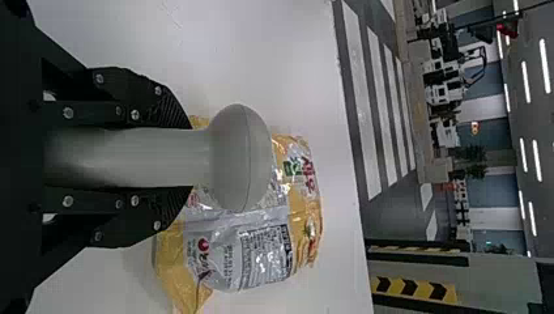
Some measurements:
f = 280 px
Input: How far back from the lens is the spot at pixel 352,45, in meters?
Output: About 3.276 meters from the camera.
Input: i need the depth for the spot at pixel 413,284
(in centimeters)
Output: It's roughly 209.6 centimeters from the lens.
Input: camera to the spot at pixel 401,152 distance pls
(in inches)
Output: The camera is 193.5 inches from the spot at pixel 401,152.
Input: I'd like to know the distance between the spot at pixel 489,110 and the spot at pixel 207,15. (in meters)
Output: I get 15.153 meters.
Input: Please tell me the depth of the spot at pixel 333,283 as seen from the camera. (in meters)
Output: 0.518 meters, roughly.
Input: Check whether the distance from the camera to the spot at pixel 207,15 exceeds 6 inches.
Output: Yep
